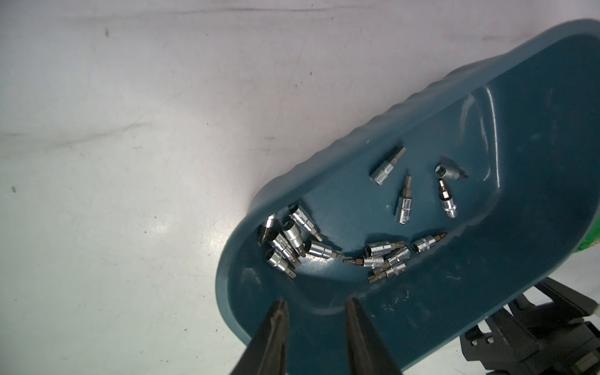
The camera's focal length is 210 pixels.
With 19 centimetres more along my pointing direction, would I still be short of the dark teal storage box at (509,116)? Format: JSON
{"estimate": false}
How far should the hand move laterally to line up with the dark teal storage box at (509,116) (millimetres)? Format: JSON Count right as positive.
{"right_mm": 162}
